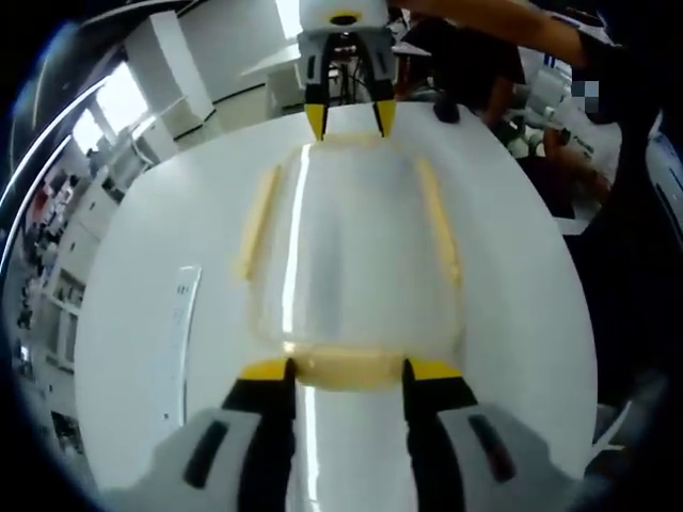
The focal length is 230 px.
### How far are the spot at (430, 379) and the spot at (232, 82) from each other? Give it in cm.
~511.0 cm

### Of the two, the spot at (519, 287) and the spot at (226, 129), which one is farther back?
The spot at (226, 129), by depth.

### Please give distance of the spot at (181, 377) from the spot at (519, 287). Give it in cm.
It's about 45.4 cm.

